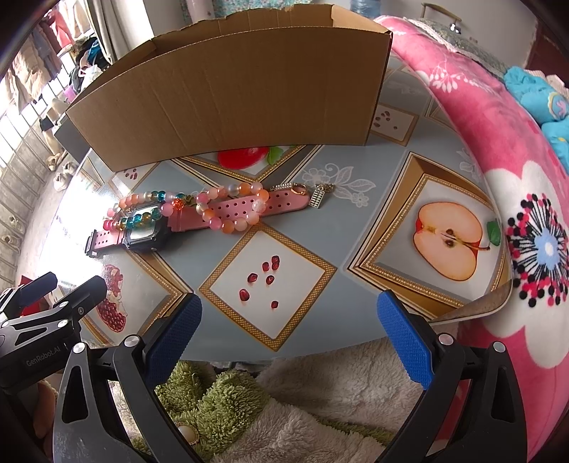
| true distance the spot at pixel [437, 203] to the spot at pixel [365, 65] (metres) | 0.11 |
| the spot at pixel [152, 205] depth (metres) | 0.15 |
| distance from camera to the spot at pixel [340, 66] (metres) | 0.11 |
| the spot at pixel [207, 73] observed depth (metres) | 0.11 |
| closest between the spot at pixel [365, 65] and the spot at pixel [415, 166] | spot at pixel [365, 65] |
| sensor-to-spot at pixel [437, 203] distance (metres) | 0.14 |
